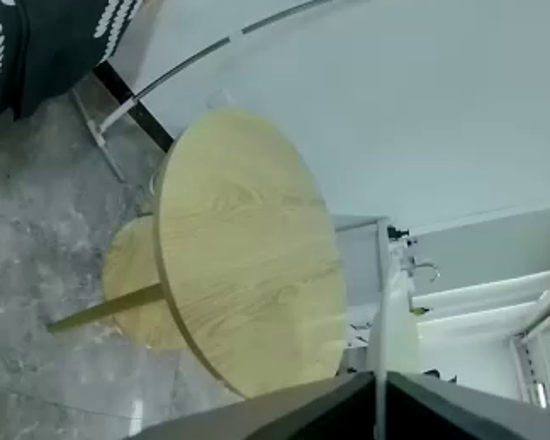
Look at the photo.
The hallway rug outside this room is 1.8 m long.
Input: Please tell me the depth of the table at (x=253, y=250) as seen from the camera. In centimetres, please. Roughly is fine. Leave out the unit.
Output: 42
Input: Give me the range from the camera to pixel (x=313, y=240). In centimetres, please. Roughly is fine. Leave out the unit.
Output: 62
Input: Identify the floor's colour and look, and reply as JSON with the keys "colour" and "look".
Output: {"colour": "grey", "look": "mottled, stone-like"}
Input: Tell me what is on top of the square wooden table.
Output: It's round, not square, and its top is empty.
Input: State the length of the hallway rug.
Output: The hallway rug is 1.8 m long.
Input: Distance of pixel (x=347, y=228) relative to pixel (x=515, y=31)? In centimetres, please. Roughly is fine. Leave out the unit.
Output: 114
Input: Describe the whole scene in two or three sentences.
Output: The view is tilted sideways and shows a round, light wooden table in a room with pale walls. Dark fabric with white markings and a thin curved rail are at the upper left, and a pale counter with a curved tap is at the right. Dark parts of the gripper show along the bottom edge.
